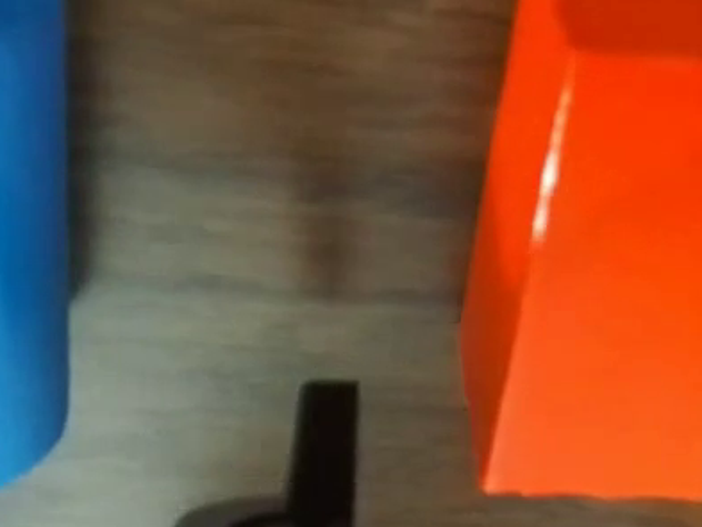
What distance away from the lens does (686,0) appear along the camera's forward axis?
0.12m

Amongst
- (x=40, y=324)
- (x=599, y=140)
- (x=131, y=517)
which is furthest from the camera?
(x=131, y=517)

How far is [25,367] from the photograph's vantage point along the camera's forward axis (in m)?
0.15

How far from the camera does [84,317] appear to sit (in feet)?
0.57

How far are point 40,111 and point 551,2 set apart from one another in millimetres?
51

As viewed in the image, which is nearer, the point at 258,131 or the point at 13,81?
the point at 13,81

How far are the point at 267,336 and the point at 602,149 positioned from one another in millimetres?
69

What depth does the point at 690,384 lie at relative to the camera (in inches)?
5.43

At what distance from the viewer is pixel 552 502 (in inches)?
7.90

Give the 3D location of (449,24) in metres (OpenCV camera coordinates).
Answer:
(0.011, -0.027, 0.148)

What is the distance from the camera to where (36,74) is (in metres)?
0.13

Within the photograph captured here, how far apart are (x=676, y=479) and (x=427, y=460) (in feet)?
0.17

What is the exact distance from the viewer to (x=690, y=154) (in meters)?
0.12

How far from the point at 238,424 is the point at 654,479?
0.06 metres

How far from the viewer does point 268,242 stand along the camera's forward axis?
16.6 cm

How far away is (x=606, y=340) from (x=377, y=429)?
6.2cm

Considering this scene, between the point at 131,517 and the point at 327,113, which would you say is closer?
the point at 327,113

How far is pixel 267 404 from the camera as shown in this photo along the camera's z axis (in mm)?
185

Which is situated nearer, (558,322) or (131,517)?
(558,322)

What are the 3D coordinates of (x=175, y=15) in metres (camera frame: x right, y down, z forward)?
(-0.019, -0.027, 0.146)

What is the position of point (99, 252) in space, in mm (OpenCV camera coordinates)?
(-32, -1, 166)

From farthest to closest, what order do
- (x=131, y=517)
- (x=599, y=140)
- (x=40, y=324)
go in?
(x=131, y=517) > (x=40, y=324) > (x=599, y=140)

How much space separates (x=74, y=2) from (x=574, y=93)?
5.9 centimetres
